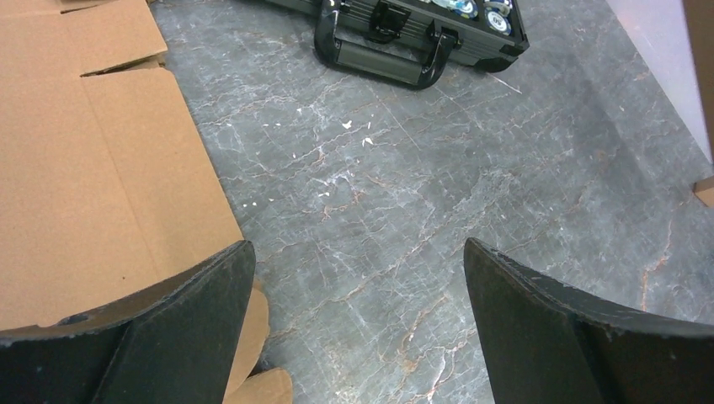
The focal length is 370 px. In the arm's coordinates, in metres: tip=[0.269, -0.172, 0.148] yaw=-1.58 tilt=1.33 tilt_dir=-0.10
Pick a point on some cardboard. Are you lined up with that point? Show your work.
Cardboard: at (117, 216)
Spot straight below the gripper: (295, 303)
Offset right in the image ≈ -0.121 m
Offset up in the image ≈ 0.045 m
Image right, in the arm's axes = (cos(yaw), sin(yaw)) = (cos(-1.58), sin(-1.58)) = (-0.009, -1.000)
Image up, in the arm's axes = (-sin(yaw), cos(yaw)) = (1.000, -0.009)
Move = offset right × image right + offset up × image up = -0.121 × (-0.009, -1.000) + 0.045 × (1.000, -0.009) = (0.046, 0.121) m
New position = tip + move = (0.269, -0.172) + (0.046, 0.121) = (0.315, -0.051) m
Distance to move = √(0.046² + 0.121²) = 0.129 m
Lined up (within 0.02 m)? 0.129 ≥ 0.02, so no
